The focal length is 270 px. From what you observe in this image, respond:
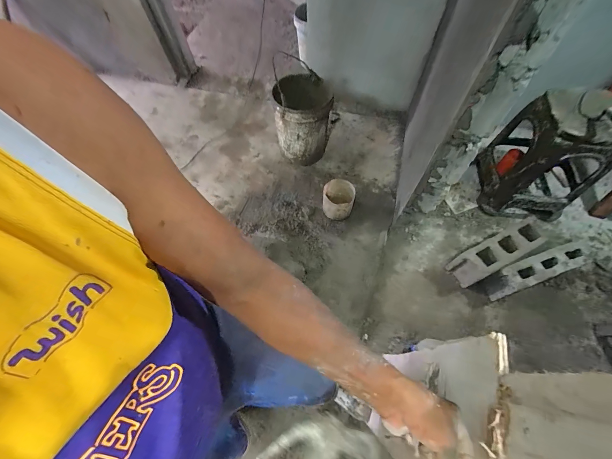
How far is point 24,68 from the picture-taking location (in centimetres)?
14.7

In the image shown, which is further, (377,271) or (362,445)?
(377,271)

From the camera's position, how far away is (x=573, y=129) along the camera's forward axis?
45.71 inches

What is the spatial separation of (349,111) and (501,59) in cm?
137.6

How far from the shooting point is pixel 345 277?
4.497 ft

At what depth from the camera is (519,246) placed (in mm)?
1189

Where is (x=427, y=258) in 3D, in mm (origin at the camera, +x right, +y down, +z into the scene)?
(631, 154, 1418)

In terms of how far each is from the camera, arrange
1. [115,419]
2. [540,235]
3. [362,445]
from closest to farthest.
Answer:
[115,419] < [362,445] < [540,235]

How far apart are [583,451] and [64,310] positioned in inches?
14.45

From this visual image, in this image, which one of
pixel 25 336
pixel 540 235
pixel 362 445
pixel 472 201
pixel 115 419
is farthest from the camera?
pixel 472 201

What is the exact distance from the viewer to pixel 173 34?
1.799m

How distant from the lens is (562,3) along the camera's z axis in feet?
1.808

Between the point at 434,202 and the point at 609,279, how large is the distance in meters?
1.052

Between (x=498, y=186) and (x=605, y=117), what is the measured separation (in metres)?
0.473

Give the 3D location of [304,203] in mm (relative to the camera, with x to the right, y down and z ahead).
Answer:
(-11, -151, 1557)

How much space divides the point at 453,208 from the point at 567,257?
21.29 inches

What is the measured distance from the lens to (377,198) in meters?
1.638

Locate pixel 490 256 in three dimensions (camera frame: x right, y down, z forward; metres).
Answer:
(0.794, 0.115, 1.172)

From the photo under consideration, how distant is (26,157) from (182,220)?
10.7 centimetres

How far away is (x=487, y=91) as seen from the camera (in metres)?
0.751

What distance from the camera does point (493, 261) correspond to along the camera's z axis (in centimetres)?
115.4

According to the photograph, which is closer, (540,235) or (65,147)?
(65,147)

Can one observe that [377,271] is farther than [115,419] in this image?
Yes
